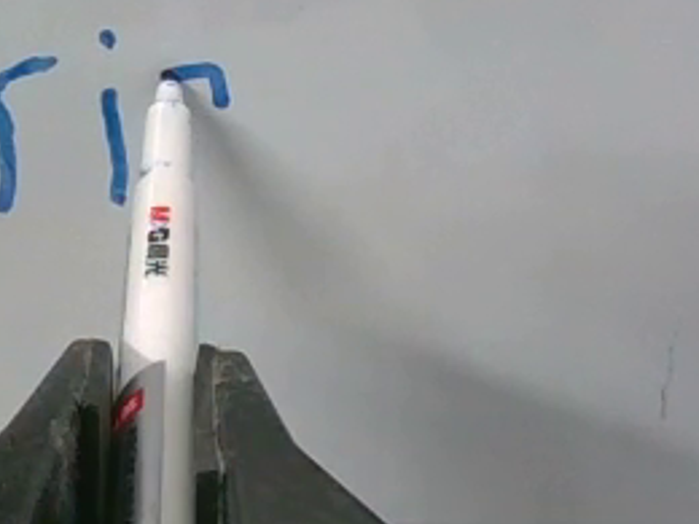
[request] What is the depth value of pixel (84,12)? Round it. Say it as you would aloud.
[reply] Twenty centimetres.
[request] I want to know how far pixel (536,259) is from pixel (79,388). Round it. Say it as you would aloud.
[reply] Twelve centimetres.
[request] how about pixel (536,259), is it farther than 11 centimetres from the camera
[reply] Yes.
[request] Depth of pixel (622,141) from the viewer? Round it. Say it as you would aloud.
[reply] Twenty-two centimetres.
